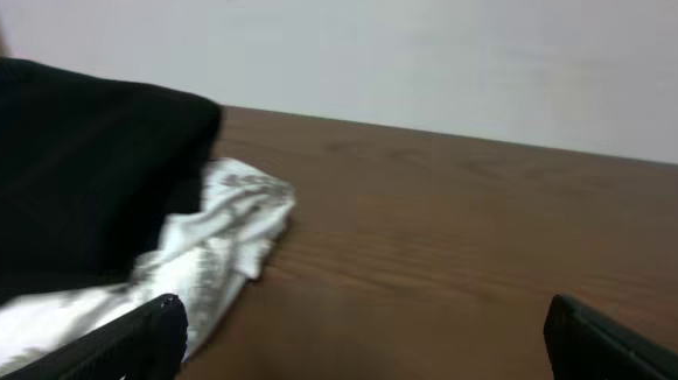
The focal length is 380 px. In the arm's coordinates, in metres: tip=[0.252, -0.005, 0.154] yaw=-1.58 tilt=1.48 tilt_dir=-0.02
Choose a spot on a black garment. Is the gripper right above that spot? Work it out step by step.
Black garment: at (83, 169)
Going straight down, the gripper lands: below the image
Gap right in the image ≈ -0.137 m
Gap up in the image ≈ 0.103 m
Image right, in the arm's axes = (cos(yaw), sin(yaw)) = (cos(-1.58), sin(-1.58)) = (-0.009, -1.000)
Image up, in the arm's axes = (-sin(yaw), cos(yaw)) = (1.000, -0.009)
Move = gap right · image right + gap up · image up = -0.137 · (-0.009, -1.000) + 0.103 · (1.000, -0.009) = (0.104, 0.136) m
Target = tip + move = (0.252, -0.005) + (0.104, 0.136) = (0.356, 0.131) m
Distance to move = √(0.104² + 0.136²) = 0.171 m
Lined up (within 0.02 m)? 0.171 ≥ 0.02, so no
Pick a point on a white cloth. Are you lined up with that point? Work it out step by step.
White cloth: at (223, 233)
Going straight down, the gripper lands: below the image
Gap right in the image ≈ -0.079 m
Gap up in the image ≈ 0.135 m
Image right, in the arm's axes = (cos(yaw), sin(yaw)) = (cos(-1.58), sin(-1.58)) = (-0.009, -1.000)
Image up, in the arm's axes = (-sin(yaw), cos(yaw)) = (1.000, -0.009)
Move = gap right · image right + gap up · image up = -0.079 · (-0.009, -1.000) + 0.135 · (1.000, -0.009) = (0.136, 0.078) m
Target = tip + move = (0.252, -0.005) + (0.136, 0.078) = (0.388, 0.073) m
Distance to move = √(0.136² + 0.078²) = 0.157 m
Lined up (within 0.02 m)? 0.157 ≥ 0.02, so no
